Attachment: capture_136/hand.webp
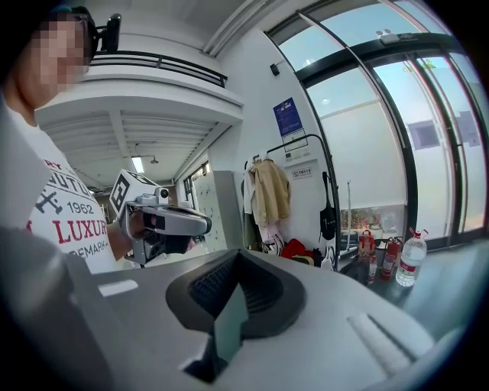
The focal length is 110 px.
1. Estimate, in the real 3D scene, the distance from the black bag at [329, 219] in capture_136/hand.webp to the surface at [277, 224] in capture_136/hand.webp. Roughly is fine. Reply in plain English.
approx 0.8 meters
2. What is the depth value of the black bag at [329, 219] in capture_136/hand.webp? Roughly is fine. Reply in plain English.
Roughly 0.9 meters.
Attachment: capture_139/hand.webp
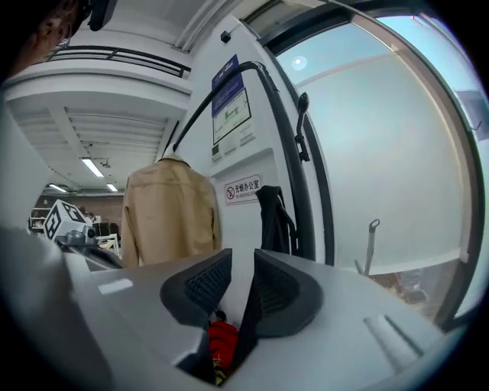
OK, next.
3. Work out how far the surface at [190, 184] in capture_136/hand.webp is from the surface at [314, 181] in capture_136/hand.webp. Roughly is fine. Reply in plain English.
Close to 4.9 meters.
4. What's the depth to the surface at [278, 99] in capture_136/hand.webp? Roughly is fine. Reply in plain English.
1.3 meters, roughly.
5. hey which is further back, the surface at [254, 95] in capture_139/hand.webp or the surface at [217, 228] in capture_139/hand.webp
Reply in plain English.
The surface at [217, 228] in capture_139/hand.webp is further away.
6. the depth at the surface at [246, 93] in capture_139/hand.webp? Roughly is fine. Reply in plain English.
Somewhere near 0.5 meters.
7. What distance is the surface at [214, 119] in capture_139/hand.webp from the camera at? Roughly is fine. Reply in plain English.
Around 0.7 meters.
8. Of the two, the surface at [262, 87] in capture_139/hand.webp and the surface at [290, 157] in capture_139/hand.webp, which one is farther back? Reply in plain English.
I think the surface at [262, 87] in capture_139/hand.webp.
